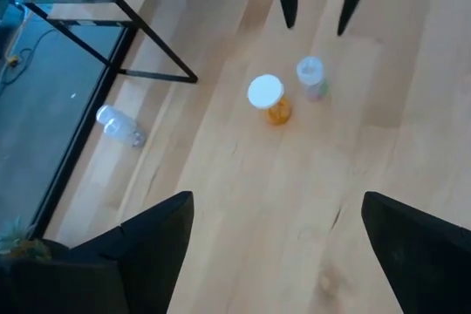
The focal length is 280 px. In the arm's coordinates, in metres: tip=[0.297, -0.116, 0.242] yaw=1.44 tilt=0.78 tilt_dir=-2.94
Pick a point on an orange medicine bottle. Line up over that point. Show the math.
Orange medicine bottle: at (264, 94)
Where the gripper would land: (326, 252)
Gap right in the image ≈ -0.052 m
Gap up in the image ≈ 0.184 m
Image right, in the arm's axes = (cos(yaw), sin(yaw)) = (cos(1.44), sin(1.44)) = (0.130, 0.991)
Image up, in the arm's axes = (-sin(yaw), cos(yaw)) = (-0.991, 0.130)
Move = gap right × image right + gap up × image up = -0.052 × (0.130, 0.991) + 0.184 × (-0.991, 0.130) = (-0.189, -0.028) m
New position = tip + move = (0.297, -0.116) + (-0.189, -0.028) = (0.108, -0.144) m
Length of the move = √((-0.189)² + (-0.028)²) = 0.191 m
Lined up to begin with (within 0.02 m)? 0.191 ≥ 0.02, so no
